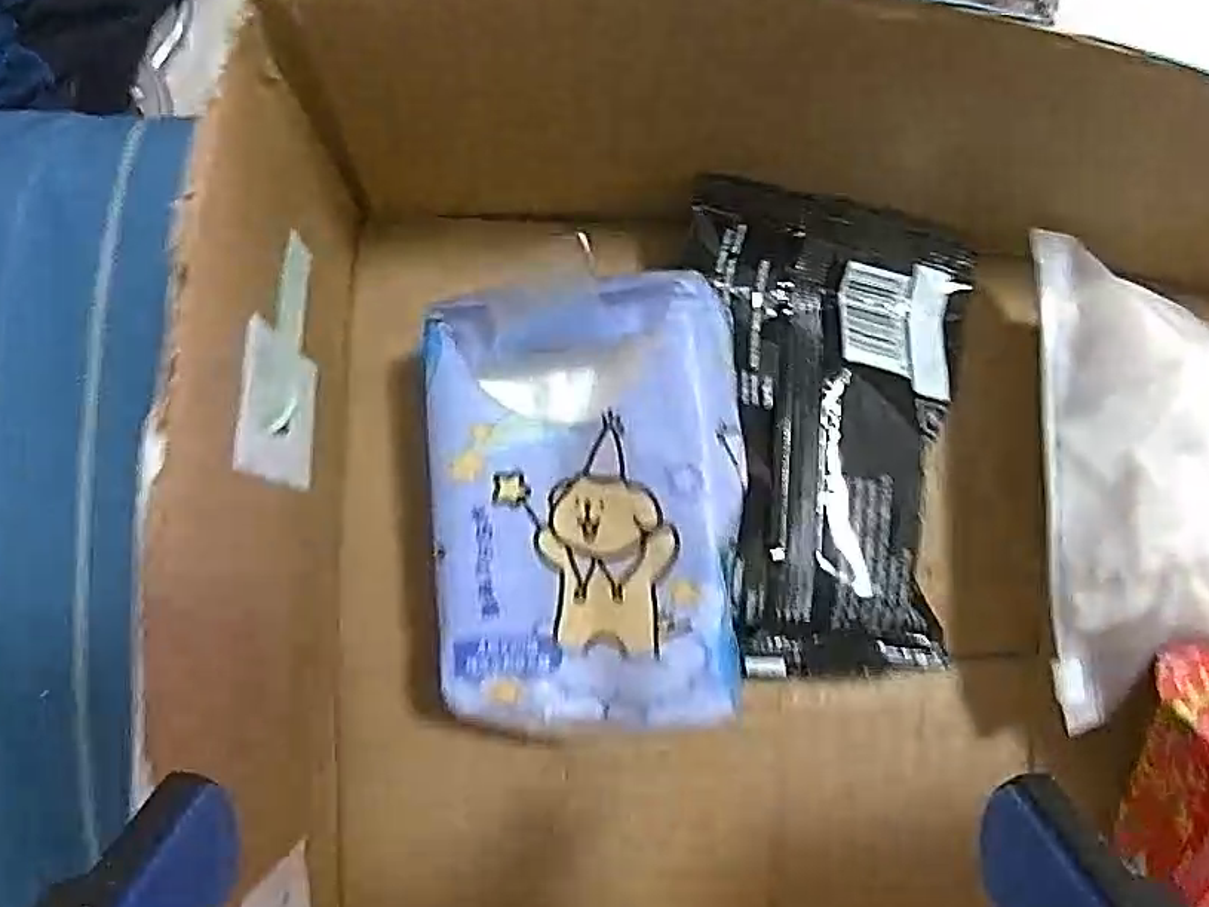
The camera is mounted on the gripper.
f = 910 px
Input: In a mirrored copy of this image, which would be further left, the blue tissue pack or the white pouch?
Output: the white pouch
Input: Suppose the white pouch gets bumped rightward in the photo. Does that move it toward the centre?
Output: no
